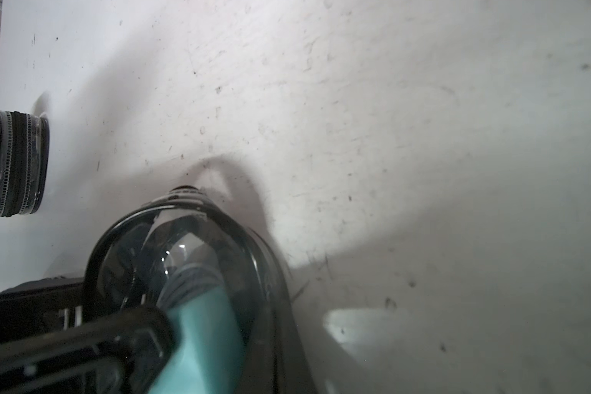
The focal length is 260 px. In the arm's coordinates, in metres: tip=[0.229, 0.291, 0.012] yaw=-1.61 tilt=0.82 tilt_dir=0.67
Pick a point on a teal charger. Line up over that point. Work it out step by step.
Teal charger: at (204, 338)
Spot straight below the gripper: (284, 308)
Error right in the picture ~ -0.012 m
Error up in the picture ~ -0.001 m
Picture right, in the arm's axes = (cos(yaw), sin(yaw)) = (cos(-1.61), sin(-1.61)) = (-0.039, -0.999)
Picture up, in the arm's axes = (-sin(yaw), cos(yaw)) = (0.999, -0.039)
Move = error right * picture right + error up * picture up = -0.012 * (-0.039, -0.999) + (-0.001) * (0.999, -0.039) = (-0.001, 0.012) m
Target = tip + move = (0.229, 0.291) + (-0.001, 0.012) = (0.228, 0.303) m
Length of the move = sqrt((-0.001)**2 + 0.012**2) = 0.012 m
Lined up before the move (within 0.02 m)? 0.012 < 0.02, so yes
